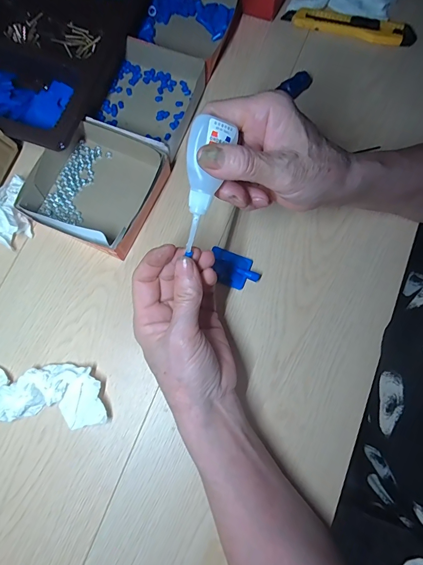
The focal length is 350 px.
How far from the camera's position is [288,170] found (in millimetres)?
239

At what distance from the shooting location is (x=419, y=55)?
1.420 feet

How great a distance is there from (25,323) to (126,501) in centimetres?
19.8

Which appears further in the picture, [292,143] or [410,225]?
[410,225]

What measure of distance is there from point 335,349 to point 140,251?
228 millimetres

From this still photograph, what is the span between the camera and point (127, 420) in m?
0.331

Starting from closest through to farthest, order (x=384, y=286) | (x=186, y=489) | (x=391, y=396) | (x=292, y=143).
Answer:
1. (x=292, y=143)
2. (x=391, y=396)
3. (x=186, y=489)
4. (x=384, y=286)

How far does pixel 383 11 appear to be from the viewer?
17.06 inches

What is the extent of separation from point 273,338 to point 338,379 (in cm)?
7.5

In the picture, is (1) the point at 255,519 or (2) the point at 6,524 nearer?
(1) the point at 255,519

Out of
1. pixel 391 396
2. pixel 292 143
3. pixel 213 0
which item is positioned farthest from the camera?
pixel 213 0

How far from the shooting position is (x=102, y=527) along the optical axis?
0.310m

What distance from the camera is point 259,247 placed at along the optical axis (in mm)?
372

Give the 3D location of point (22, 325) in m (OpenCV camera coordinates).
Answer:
(-0.194, 0.044, 0.355)

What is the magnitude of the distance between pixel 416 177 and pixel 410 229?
0.093 meters

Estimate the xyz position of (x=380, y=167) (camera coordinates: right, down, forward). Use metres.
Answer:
(0.137, -0.093, 0.279)

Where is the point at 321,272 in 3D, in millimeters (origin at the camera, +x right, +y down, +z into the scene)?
(117, -11, 367)

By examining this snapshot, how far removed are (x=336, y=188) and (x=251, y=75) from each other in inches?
9.95

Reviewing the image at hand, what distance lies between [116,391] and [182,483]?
10.5 centimetres

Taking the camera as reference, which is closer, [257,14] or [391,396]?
[391,396]

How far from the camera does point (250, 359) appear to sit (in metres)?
0.347

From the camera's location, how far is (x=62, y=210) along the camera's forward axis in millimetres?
379

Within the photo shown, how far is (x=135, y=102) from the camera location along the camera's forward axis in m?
0.412
